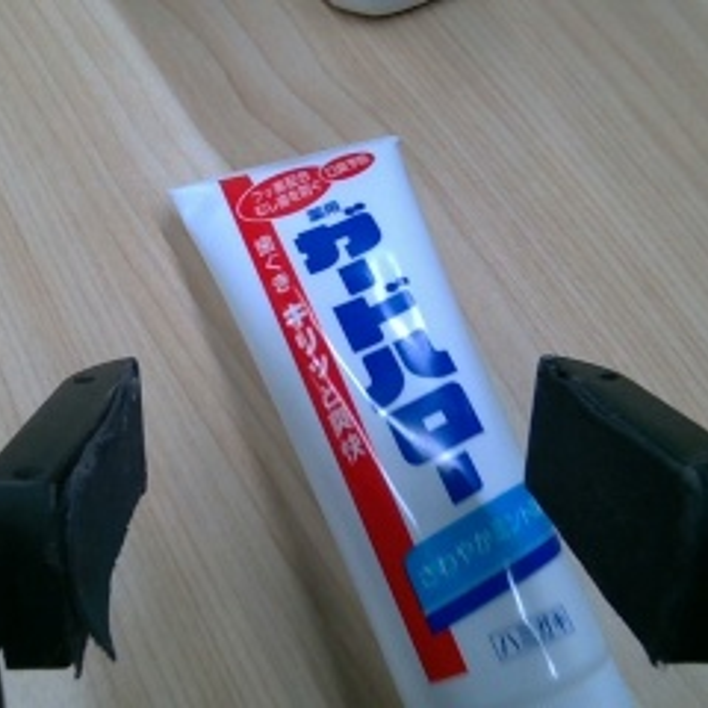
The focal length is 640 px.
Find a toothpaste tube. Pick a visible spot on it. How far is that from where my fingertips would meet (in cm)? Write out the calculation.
Where the fingertips would meet: at (332, 391), depth ≈ 11.2 cm
Toothpaste tube: at (367, 429), depth ≈ 12.3 cm
Forward = object depth - fingertip depth = 12.3 - 11.2 = 1.1 cm
Right of the fingertips ≈ 0.7 cm
Down from the fingertips ≈ 0.8 cm
Total distance = sqrt(forward^2 + right^2 + down^2) = sqrt(1.1^2 + 0.7^2 + 0.8^2) = 1.5 cm
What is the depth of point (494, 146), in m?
0.19
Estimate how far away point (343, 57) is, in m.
0.19
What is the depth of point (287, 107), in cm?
18.1
